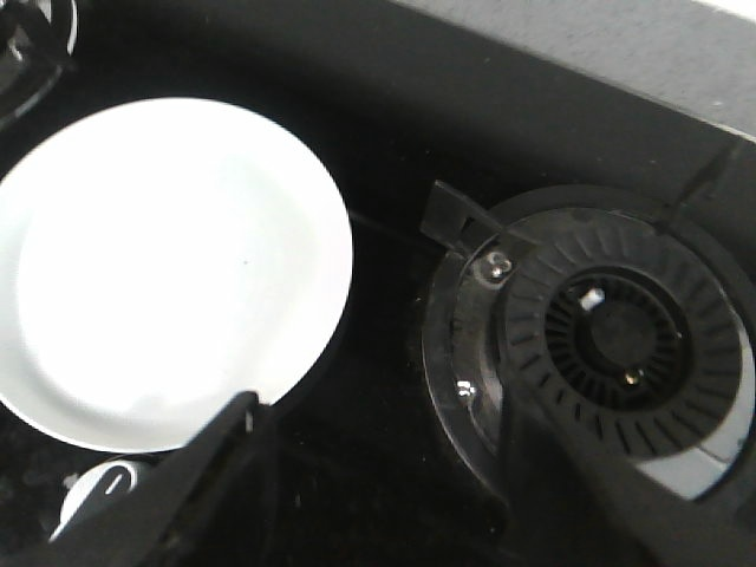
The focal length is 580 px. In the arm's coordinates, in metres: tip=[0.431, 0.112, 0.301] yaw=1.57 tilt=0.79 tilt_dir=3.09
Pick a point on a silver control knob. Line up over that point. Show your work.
Silver control knob: pixel (102, 490)
Going straight down, the gripper lands at: (371, 490)
Error right in the image ≈ -0.105 m
Error up in the image ≈ -0.001 m
Image right, in the arm's axes = (cos(yaw), sin(yaw)) = (cos(1.57), sin(1.57)) = (0.001, 1.000)
Image up, in the arm's axes = (-sin(yaw), cos(yaw)) = (-1.000, 0.001)
Move = error right × image right + error up × image up = -0.105 × (0.001, 1.000) + (-0.001) × (-1.000, 0.001) = (0.001, -0.105) m
Goal = tip + move = (0.431, 0.112) + (0.001, -0.105) = (0.432, 0.007) m
Distance to move = √(0.001² + (-0.105)²) = 0.105 m
Lined up before moving (within 0.02 m)? 0.105 ≥ 0.02, so no
